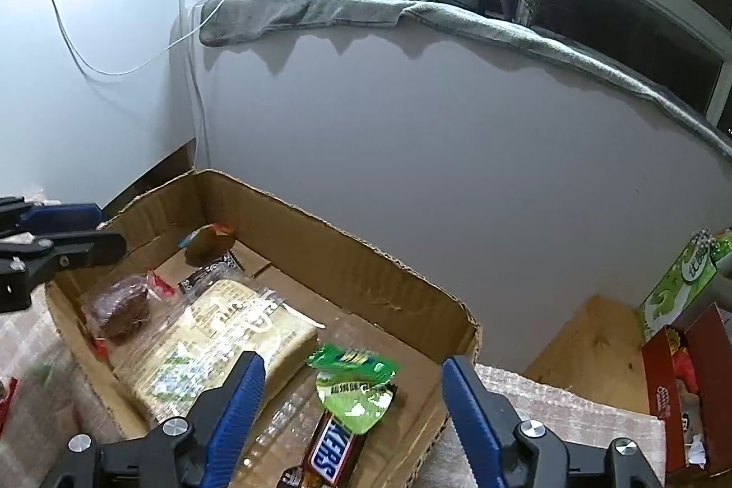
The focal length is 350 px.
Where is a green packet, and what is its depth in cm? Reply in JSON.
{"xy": [343, 366], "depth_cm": 18.5}
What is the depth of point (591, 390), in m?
0.488
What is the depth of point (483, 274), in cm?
69.4
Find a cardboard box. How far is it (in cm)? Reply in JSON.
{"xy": [371, 302], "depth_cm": 23.4}
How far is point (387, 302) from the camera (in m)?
0.226
